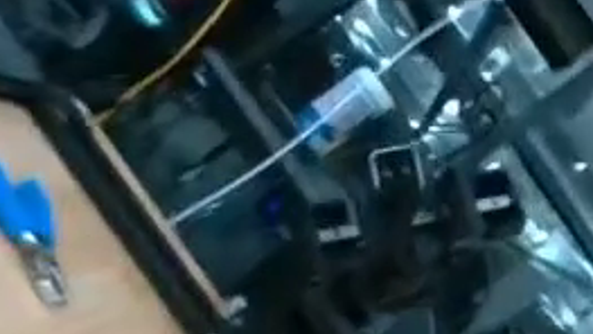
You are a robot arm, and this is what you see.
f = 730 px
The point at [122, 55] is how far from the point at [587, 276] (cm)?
248.7
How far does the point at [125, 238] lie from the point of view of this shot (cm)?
80.5
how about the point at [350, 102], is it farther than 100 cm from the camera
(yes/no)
yes
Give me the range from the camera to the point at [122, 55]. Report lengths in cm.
258.8
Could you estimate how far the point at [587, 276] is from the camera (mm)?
3590
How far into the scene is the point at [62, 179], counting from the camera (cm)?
77.4
